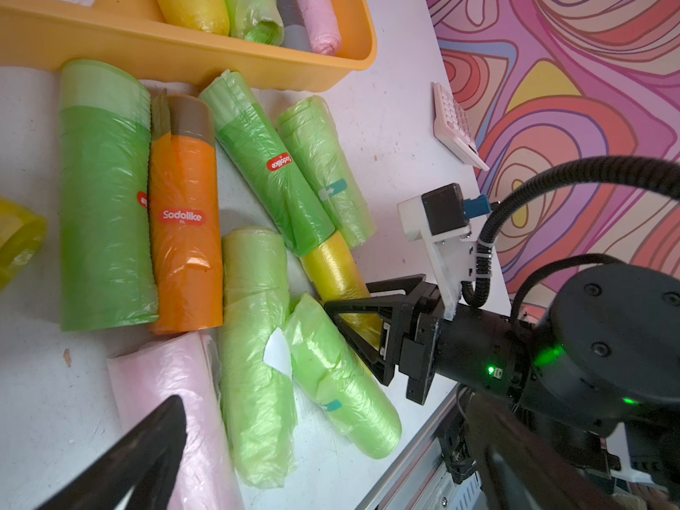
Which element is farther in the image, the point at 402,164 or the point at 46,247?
the point at 402,164

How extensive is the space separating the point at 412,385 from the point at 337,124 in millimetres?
278

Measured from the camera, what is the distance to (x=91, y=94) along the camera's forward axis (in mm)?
155

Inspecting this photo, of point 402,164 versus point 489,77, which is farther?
point 489,77

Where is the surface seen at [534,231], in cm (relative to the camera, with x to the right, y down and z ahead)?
(39.5, -4.5, 60.9)

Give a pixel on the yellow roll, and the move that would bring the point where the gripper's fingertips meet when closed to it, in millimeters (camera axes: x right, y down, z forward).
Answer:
(334,269), offset (0, -37, 161)

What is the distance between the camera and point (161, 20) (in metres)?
0.218

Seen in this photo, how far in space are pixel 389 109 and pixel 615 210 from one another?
16.89 inches

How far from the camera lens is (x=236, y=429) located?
0.572ft

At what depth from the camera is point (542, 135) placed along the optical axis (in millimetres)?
565

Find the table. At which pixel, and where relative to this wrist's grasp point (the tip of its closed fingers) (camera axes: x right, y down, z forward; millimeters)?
(1, 397), offset (-169, 20, 42)

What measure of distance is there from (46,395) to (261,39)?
11.07 inches

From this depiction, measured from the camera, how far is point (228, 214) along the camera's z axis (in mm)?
235

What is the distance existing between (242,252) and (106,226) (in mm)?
77

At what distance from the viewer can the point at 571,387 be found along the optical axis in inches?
6.54

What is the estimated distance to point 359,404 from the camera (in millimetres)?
242

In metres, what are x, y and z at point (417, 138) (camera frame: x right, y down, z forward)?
(0.126, -0.178, 0.471)

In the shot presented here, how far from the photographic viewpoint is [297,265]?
27.4cm

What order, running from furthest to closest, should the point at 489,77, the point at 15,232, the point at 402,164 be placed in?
the point at 489,77
the point at 402,164
the point at 15,232
